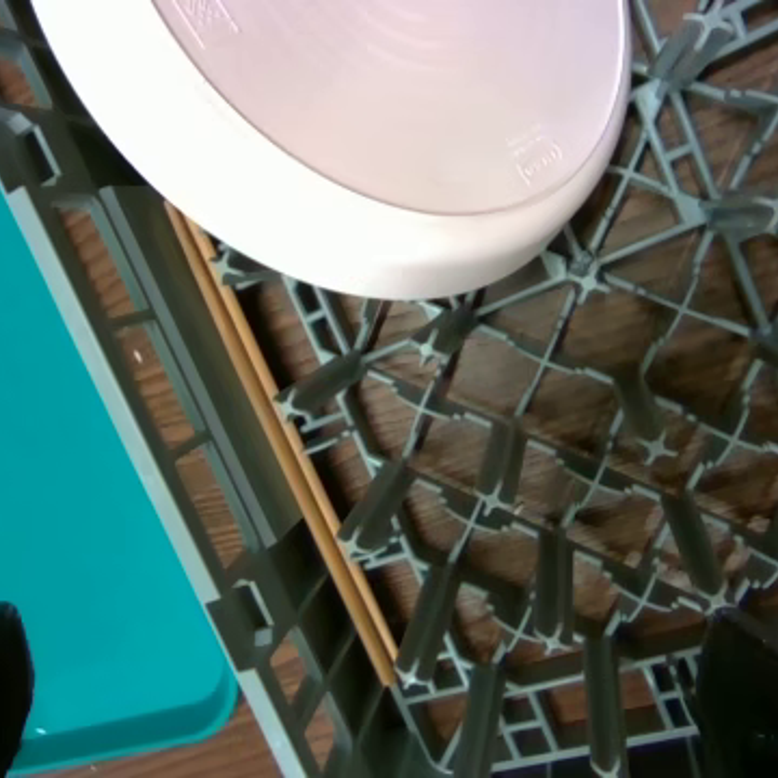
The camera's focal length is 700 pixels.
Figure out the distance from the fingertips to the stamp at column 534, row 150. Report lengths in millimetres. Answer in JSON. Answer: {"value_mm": 146}
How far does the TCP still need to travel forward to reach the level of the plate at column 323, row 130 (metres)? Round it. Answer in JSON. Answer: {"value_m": 0.10}
